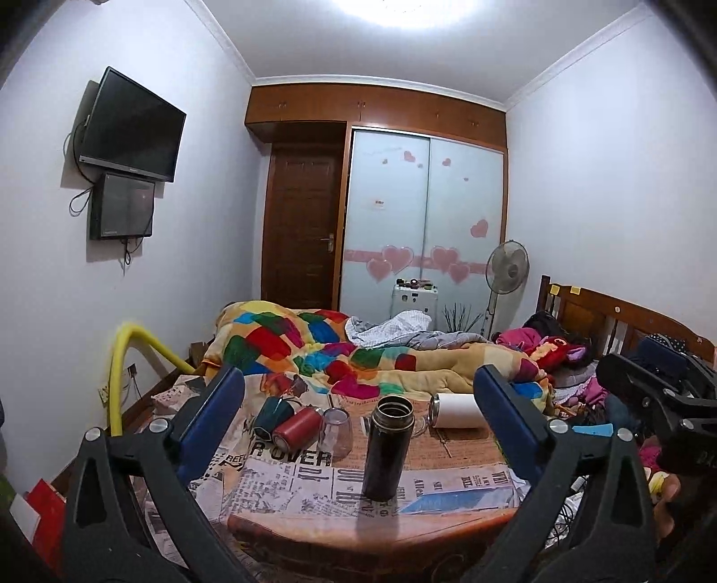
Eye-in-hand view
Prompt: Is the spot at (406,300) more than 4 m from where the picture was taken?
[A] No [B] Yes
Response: [A] No

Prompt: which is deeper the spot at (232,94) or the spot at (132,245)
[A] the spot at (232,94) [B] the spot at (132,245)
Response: [A] the spot at (232,94)

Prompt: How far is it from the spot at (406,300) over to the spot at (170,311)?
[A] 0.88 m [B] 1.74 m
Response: [B] 1.74 m

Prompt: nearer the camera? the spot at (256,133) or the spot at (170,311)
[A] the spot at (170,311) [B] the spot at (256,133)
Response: [A] the spot at (170,311)

